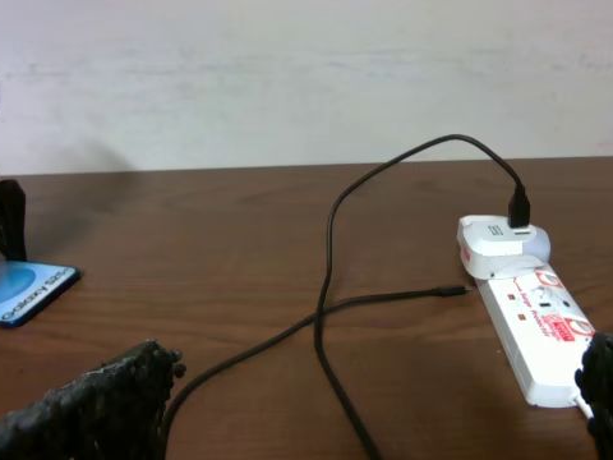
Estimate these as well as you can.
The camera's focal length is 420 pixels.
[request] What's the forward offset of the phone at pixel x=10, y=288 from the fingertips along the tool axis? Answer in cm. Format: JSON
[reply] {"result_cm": 24}
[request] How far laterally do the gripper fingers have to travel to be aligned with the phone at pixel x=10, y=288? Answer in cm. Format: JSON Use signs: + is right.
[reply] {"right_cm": -32}
